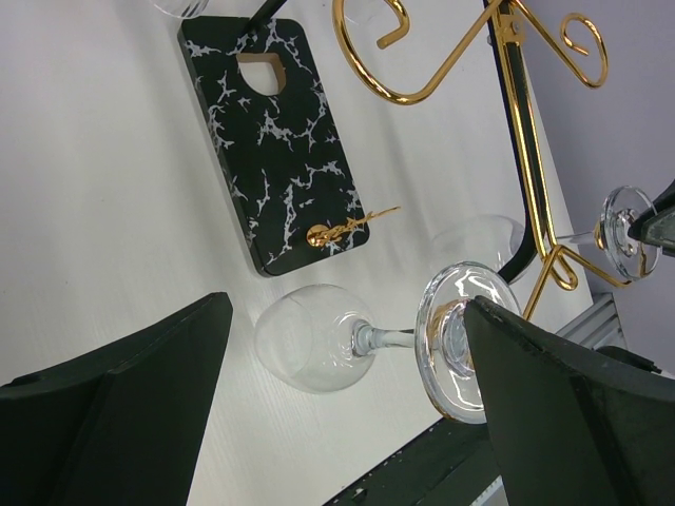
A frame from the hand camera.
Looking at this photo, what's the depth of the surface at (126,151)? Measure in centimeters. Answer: Its depth is about 35.6 cm.
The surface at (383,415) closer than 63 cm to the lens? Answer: Yes.
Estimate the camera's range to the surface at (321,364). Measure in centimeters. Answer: It's about 42.7 cm away.
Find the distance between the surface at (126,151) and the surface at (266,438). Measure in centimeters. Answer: I'd say 29.1 cm.
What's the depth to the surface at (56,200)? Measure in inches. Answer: Estimated at 12.7 in.
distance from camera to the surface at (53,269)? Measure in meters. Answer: About 0.316 m.
